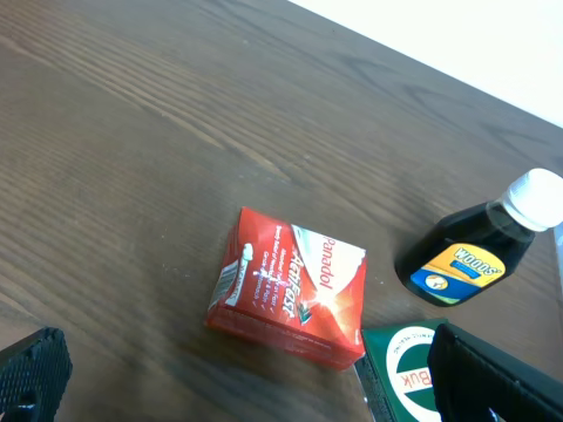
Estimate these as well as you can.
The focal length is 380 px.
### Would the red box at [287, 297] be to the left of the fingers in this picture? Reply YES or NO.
NO

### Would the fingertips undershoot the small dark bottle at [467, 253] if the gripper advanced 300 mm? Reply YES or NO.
NO

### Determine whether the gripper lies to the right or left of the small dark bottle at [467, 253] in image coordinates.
left

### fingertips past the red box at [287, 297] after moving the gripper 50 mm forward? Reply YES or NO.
NO

